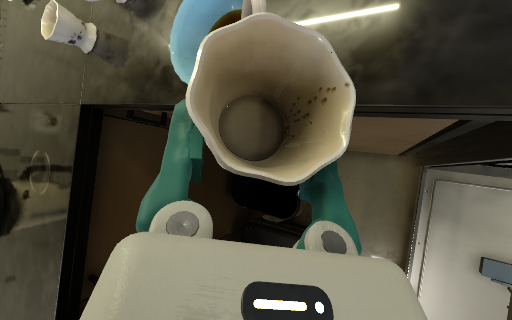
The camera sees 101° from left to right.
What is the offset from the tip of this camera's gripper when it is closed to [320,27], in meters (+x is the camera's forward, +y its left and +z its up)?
(0.091, -0.065, 0.116)

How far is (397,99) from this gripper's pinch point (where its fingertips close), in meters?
0.138

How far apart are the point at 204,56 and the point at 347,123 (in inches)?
2.46

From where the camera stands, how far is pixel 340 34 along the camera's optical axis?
0.670ft

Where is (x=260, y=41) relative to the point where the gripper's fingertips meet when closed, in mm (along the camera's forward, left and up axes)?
(-27, -2, 36)

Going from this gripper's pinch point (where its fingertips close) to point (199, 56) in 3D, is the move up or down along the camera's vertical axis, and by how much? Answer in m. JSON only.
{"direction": "up", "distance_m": 0.021}

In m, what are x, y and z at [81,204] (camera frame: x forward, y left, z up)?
(0.463, 0.379, -0.097)

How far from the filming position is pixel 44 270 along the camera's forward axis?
0.481 metres

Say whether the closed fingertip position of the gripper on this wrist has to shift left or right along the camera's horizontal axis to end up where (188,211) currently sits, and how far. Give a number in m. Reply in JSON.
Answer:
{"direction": "left", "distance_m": 0.021}

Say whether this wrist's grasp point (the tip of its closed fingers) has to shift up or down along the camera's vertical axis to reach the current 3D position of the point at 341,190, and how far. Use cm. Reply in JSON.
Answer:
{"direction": "down", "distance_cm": 3.0}

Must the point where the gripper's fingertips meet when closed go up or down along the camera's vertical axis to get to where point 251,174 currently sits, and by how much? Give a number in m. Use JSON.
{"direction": "down", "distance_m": 0.022}

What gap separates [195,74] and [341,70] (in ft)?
0.198

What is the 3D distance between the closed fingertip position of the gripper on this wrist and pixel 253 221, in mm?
865

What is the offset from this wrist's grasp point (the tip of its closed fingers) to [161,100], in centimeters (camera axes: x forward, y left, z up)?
(19.9, 14.2, 7.3)

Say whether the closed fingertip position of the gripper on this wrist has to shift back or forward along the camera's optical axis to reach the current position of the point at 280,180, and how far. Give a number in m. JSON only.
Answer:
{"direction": "back", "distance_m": 0.042}

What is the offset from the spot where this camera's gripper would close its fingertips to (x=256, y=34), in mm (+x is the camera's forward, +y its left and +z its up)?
(-31, 0, 37)

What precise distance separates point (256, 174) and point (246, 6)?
0.271 ft

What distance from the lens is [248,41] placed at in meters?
0.092

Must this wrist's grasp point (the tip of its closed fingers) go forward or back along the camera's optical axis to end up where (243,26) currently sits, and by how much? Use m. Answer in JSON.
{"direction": "back", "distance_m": 0.038}

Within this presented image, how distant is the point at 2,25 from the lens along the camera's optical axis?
2.348 ft
